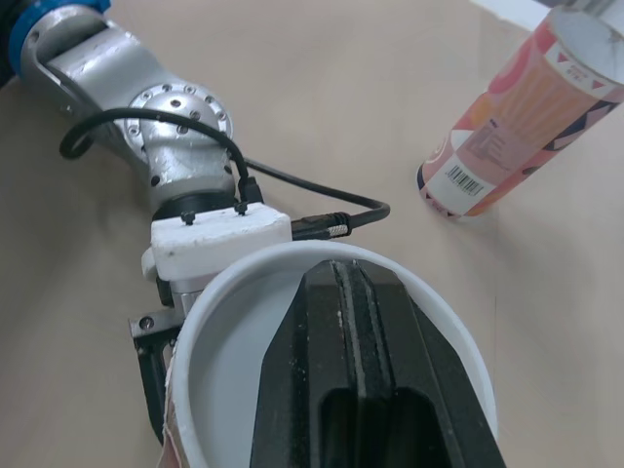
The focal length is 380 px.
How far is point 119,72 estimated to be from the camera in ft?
0.640

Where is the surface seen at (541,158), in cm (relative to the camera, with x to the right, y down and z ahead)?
(15.4, -5.1, 25.4)

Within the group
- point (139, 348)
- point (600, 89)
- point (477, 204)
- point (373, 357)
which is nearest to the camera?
point (373, 357)

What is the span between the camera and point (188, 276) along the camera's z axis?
129mm

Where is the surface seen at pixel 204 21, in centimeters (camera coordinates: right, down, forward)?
(-9.8, -19.2, 34.0)

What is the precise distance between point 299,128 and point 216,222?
193 millimetres

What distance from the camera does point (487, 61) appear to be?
0.454 metres

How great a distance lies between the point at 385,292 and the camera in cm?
7.3

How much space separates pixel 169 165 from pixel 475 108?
20.9 cm

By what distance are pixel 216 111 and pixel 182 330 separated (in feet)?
0.533

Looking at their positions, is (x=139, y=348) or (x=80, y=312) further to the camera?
(x=80, y=312)

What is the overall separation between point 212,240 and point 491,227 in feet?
0.901

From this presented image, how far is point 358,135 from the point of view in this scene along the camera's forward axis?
33.3 cm

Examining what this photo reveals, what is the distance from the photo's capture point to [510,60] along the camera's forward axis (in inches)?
9.48

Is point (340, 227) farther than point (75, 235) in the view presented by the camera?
No

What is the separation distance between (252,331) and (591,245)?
0.384 meters

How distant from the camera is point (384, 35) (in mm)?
416

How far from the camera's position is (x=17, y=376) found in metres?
0.184

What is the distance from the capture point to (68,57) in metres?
0.192

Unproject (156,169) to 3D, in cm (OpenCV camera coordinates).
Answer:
(-7.9, -3.3, 19.1)

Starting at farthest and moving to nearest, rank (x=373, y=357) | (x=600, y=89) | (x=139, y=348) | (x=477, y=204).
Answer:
(x=477, y=204), (x=600, y=89), (x=139, y=348), (x=373, y=357)

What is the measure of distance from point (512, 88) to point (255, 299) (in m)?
0.222

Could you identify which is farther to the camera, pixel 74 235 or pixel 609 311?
pixel 609 311
